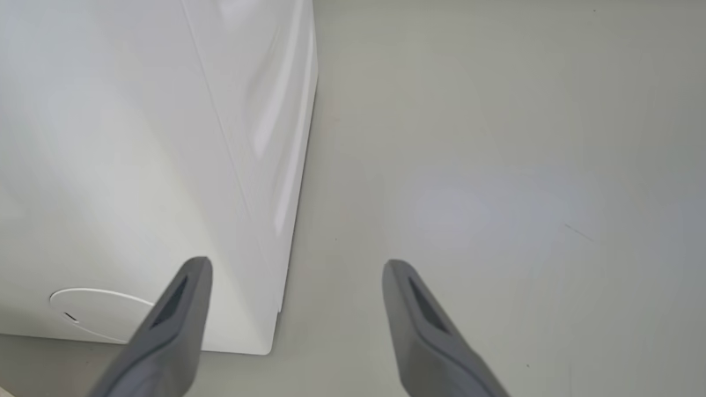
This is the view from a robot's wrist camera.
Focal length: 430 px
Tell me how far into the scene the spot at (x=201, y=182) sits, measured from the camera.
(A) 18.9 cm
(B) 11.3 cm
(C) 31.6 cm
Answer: (A) 18.9 cm
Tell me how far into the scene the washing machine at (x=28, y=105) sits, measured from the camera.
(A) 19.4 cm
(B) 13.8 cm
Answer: (B) 13.8 cm
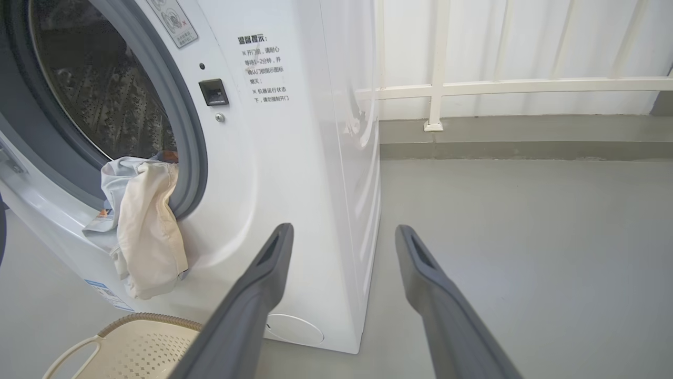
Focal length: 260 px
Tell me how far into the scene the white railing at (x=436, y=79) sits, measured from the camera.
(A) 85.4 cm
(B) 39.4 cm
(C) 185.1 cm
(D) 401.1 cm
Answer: (A) 85.4 cm
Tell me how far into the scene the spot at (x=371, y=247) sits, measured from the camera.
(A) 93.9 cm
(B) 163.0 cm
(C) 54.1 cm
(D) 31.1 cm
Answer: (C) 54.1 cm
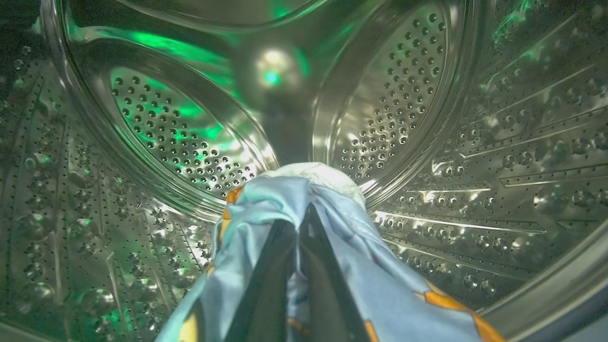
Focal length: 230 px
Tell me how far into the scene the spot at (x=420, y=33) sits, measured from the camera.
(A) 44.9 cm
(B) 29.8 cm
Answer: (B) 29.8 cm
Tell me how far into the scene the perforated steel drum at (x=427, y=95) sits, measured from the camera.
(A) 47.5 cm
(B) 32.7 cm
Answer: (B) 32.7 cm
